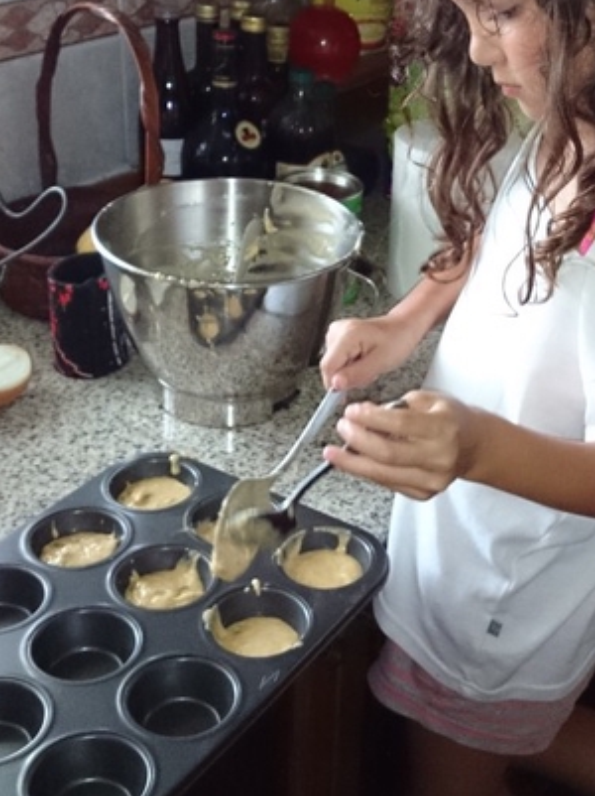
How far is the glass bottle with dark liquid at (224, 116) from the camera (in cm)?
136.1
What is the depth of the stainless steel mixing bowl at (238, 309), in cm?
108.8
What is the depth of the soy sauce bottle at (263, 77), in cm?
138.9
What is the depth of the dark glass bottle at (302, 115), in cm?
140.4
